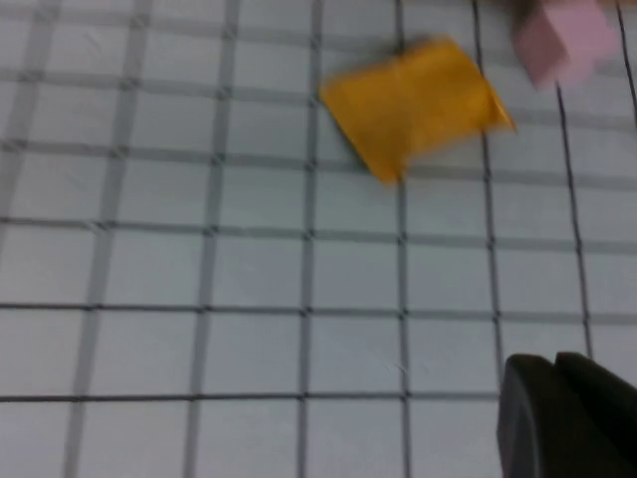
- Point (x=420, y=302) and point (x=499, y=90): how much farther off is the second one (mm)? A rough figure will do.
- 52 mm
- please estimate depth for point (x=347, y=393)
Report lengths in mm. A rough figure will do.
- 285 mm
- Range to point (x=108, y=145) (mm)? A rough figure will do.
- 306 mm
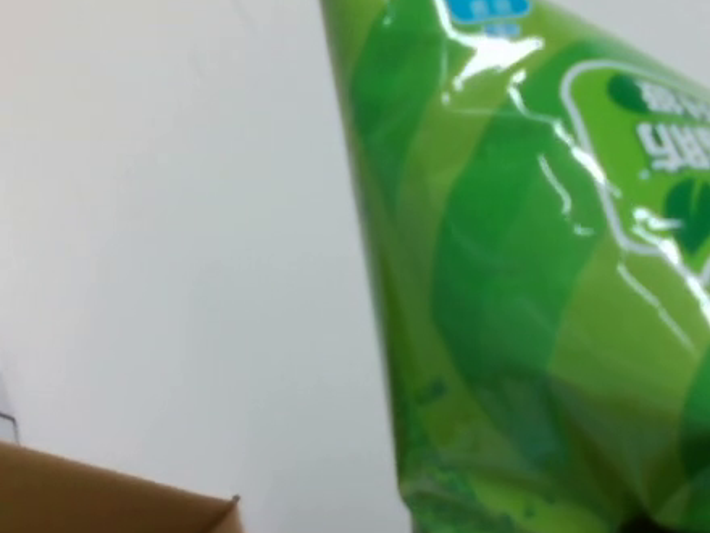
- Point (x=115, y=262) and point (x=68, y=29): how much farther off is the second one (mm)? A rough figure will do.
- 159 mm
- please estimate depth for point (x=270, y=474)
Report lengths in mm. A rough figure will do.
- 432 mm
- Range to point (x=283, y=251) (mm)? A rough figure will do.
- 482 mm
